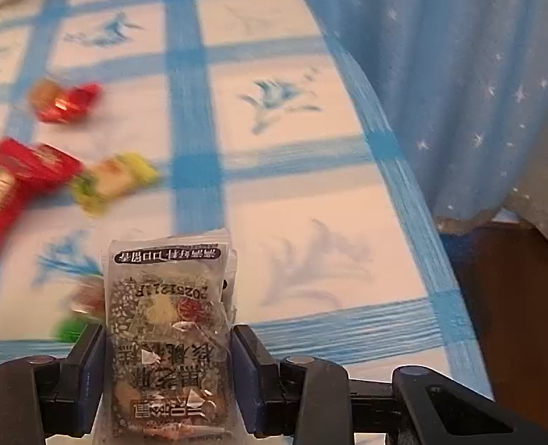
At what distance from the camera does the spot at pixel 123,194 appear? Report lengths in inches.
roughly 11.1 in
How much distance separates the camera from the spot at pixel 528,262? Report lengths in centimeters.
roughly 116.9 cm
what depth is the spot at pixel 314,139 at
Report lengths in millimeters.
roughly 308 mm
